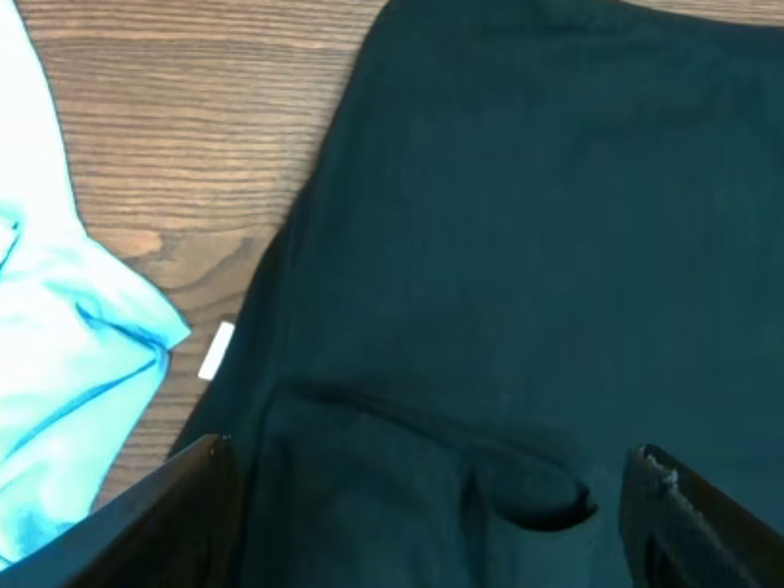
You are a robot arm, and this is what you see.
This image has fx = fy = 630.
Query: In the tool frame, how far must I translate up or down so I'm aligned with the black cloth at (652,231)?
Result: Shift 52 mm down.
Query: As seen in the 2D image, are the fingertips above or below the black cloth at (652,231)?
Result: The fingertips appear below the black cloth at (652,231) in the 2D image.
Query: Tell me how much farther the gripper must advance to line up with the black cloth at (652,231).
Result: Around 202 mm to go.
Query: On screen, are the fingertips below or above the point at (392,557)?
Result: In the picture, the fingertips are above the point at (392,557).
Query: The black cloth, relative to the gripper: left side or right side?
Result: Going by the photo, right.
